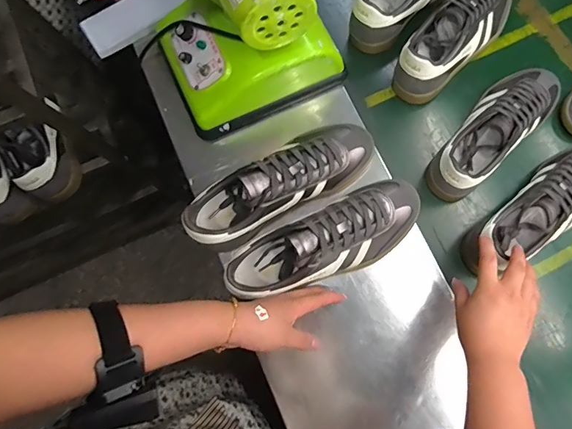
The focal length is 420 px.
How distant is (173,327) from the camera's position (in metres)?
0.432

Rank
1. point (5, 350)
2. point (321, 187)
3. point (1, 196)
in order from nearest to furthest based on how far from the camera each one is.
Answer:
point (5, 350), point (321, 187), point (1, 196)

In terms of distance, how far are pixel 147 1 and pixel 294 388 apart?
0.670 m

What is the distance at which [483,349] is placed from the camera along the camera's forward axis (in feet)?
1.283

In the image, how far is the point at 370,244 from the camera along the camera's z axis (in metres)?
0.532

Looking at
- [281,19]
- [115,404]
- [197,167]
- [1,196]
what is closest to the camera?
[115,404]

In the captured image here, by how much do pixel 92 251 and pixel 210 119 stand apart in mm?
892

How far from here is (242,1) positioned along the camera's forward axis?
44.3 cm

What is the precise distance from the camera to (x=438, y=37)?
0.587 metres

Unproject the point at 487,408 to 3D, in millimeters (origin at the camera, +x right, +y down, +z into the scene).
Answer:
(175, 167, 356)

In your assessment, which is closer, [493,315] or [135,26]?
[493,315]

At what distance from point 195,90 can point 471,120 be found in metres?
0.394

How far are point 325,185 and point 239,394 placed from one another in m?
0.355

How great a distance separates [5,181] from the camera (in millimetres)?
766

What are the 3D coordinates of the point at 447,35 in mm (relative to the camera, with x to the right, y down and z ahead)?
(246, -273, 582)

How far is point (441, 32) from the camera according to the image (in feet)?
1.925

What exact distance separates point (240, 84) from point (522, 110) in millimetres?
388

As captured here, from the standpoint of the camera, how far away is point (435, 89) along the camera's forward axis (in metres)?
0.603

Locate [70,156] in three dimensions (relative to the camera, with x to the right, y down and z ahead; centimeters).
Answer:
(-36.2, -10.7, 79.9)

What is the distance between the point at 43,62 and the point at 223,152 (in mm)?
469

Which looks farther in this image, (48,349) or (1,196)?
(1,196)

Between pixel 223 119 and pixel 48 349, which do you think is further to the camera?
pixel 223 119

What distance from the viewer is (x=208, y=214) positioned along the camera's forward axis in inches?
23.15
